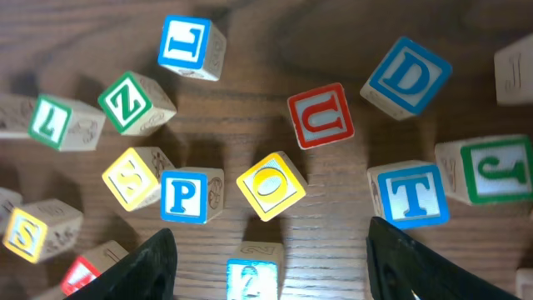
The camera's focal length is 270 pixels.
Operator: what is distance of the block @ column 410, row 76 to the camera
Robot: 5.4 inches
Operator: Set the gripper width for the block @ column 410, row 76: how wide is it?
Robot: 1.2 inches
